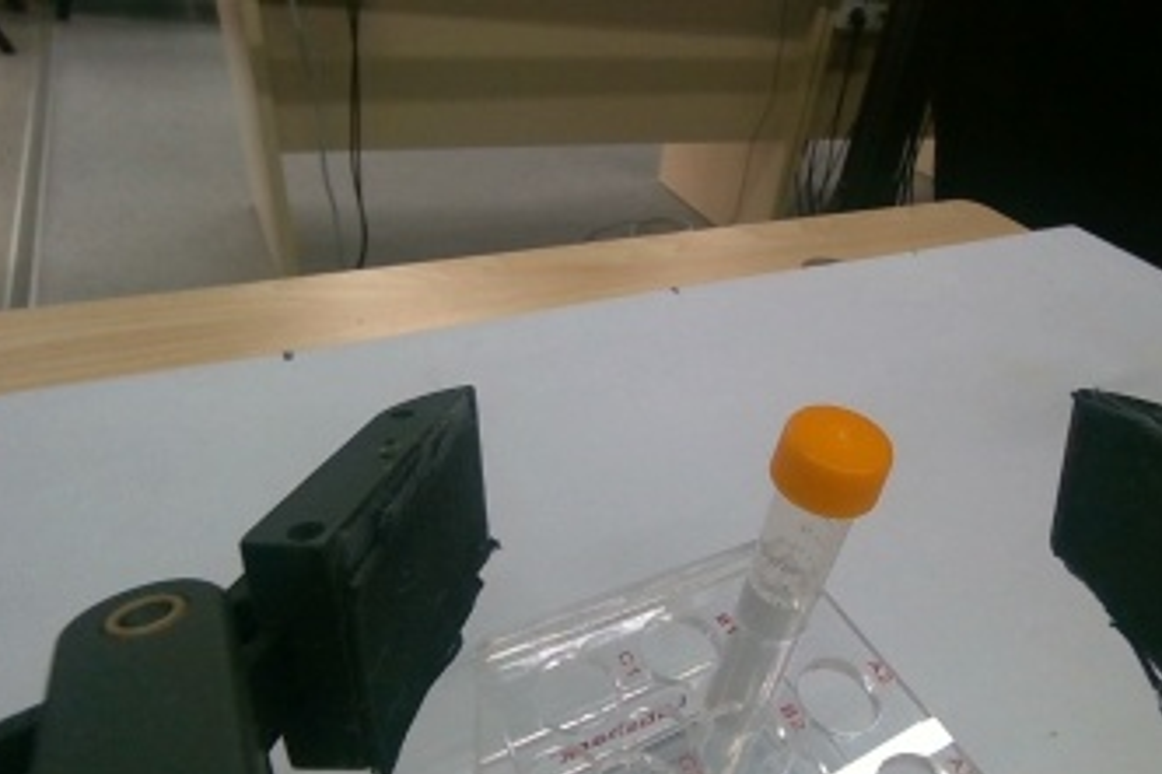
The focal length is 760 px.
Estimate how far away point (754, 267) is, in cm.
51.8
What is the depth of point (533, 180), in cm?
229.6
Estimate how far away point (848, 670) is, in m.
0.161
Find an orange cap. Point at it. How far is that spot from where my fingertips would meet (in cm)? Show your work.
Where the fingertips would meet: at (760, 433), depth ≈ 11.2 cm
Orange cap: at (834, 450), depth ≈ 13.7 cm
Forward = object depth - fingertip depth = 13.7 - 11.2 = 2.5 cm
Right of the fingertips ≈ 1.6 cm
Down from the fingertips ≈ 0.3 cm
Distance = sqrt(forward^2 + right^2 + down^2) = sqrt(2.5^2 + 1.6^2 + 0.3^2) = 3.0 cm
